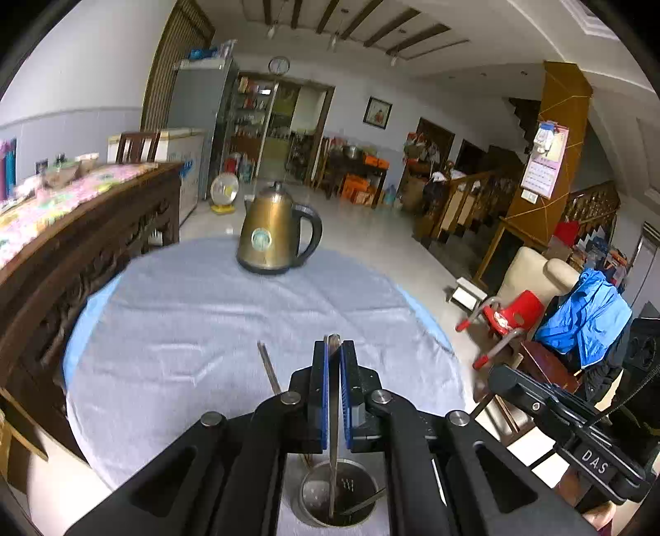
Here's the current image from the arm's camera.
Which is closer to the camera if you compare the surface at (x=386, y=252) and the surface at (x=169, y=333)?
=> The surface at (x=169, y=333).
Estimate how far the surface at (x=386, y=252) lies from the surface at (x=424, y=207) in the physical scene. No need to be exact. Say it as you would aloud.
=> One hundred eighty-seven centimetres.
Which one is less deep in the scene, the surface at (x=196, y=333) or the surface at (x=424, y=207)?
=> The surface at (x=196, y=333).
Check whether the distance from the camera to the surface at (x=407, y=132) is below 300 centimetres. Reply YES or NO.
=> NO.
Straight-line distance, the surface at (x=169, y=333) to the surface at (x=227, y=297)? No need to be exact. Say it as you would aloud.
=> Seventeen centimetres.
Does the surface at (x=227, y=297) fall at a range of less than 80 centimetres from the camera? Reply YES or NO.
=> YES.
